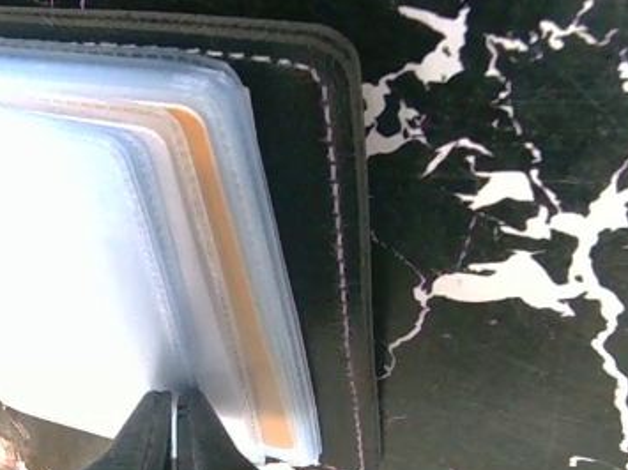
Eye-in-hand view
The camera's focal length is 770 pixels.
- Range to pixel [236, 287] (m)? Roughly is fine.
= 0.11
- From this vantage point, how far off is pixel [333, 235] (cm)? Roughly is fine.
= 10
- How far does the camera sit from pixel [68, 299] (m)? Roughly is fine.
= 0.12
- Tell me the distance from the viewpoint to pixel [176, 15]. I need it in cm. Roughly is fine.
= 9
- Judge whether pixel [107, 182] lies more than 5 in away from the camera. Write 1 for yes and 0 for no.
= 0
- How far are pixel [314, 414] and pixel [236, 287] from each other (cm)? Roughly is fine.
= 4
